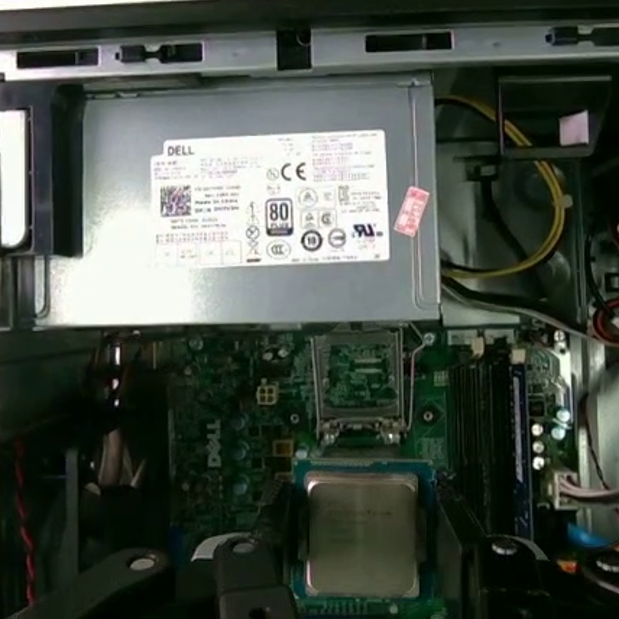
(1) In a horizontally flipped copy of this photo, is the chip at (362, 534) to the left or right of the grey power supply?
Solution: left
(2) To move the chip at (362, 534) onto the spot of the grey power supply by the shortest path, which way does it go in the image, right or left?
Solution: left
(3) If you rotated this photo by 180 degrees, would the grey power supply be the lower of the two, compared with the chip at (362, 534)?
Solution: yes
